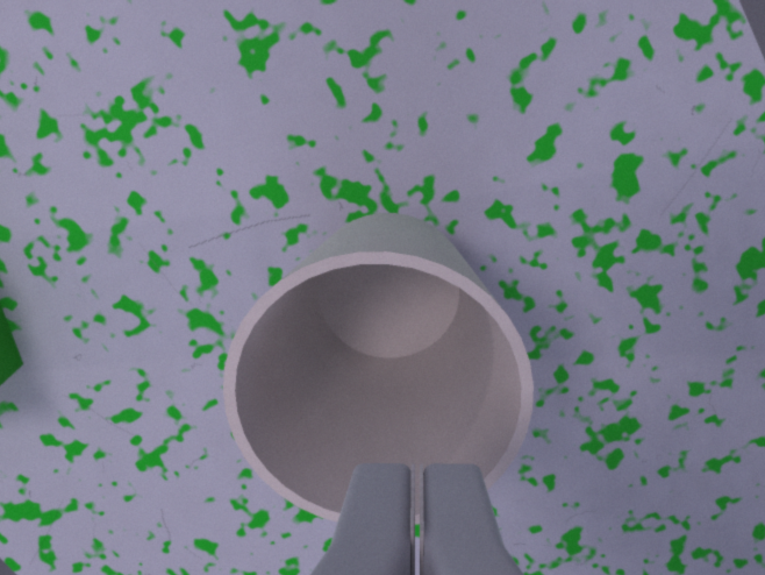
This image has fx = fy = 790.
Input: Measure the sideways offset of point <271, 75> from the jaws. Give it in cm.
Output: Left: 4.6 centimeters
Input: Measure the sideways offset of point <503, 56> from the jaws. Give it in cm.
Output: Right: 2.6 centimeters
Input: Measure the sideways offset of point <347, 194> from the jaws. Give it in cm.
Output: Left: 2.3 centimeters
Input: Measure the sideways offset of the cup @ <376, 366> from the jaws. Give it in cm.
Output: Left: 1.4 centimeters
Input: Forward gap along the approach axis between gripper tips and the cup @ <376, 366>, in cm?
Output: 13.2 centimeters
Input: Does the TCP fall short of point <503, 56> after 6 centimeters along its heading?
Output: Yes
